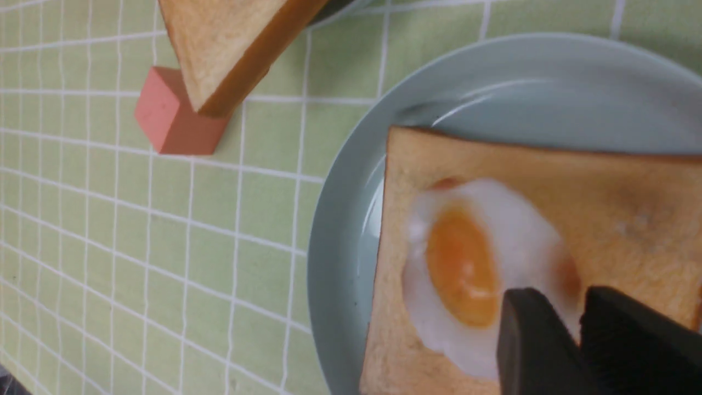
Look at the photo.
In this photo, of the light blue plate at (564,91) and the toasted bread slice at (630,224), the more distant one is the light blue plate.
